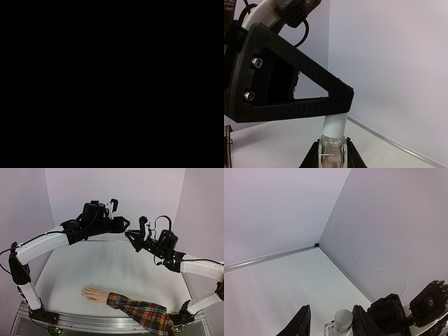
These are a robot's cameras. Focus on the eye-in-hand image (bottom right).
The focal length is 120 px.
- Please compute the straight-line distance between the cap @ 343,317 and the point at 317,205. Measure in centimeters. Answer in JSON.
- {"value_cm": 63.5}
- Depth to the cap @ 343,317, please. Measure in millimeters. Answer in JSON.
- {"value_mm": 87}
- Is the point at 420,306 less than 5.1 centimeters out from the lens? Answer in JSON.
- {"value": false}
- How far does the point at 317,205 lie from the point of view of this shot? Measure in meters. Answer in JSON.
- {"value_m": 0.636}
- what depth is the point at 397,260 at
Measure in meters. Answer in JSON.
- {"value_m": 0.534}
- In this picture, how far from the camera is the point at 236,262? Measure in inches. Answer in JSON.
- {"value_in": 18.7}
